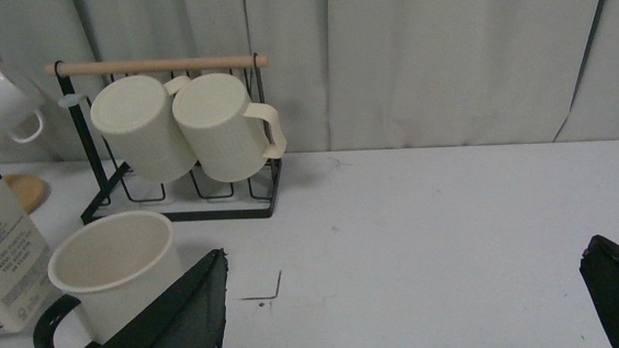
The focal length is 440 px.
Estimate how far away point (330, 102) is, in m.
0.60
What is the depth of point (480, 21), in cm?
53.1
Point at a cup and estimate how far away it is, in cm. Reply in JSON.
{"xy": [113, 268], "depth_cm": 40.1}
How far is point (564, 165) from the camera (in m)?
0.61
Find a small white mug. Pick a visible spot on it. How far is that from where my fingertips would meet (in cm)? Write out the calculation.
Where the fingertips would meet: at (385, 251), depth ≈ 10.0 cm
Small white mug: at (130, 112), depth ≈ 42.5 cm
Ahead = object depth - fingertip depth = 42.5 - 10.0 = 32.5 cm
Right of the fingertips ≈ -22.5 cm
Down from the fingertips ≈ -6.3 cm
Straight-line distance = √(ahead² + right² + down²) = √(32.5² + (-22.5)² + (-6.3)²) = 40.0 cm
